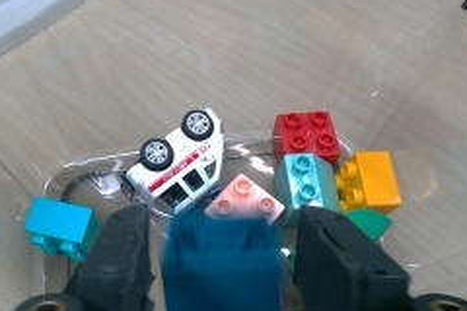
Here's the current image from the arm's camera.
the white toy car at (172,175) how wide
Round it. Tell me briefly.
For the white toy car at (172,175), the width is 3 centimetres.
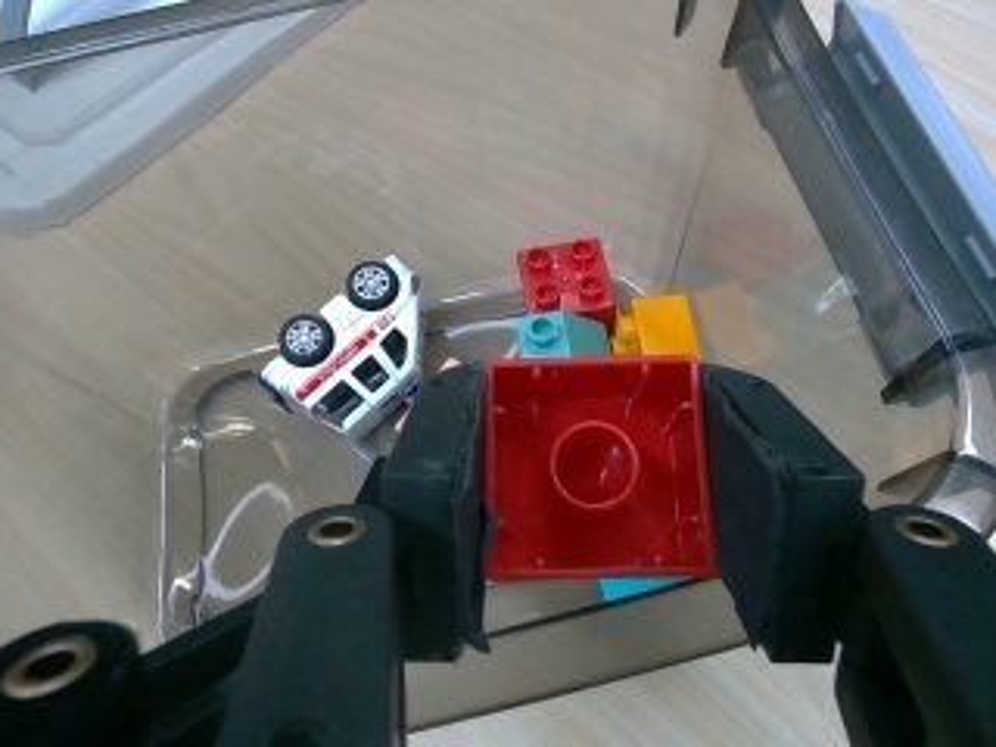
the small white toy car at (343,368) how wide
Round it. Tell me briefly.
For the small white toy car at (343,368), the width is 5 centimetres.
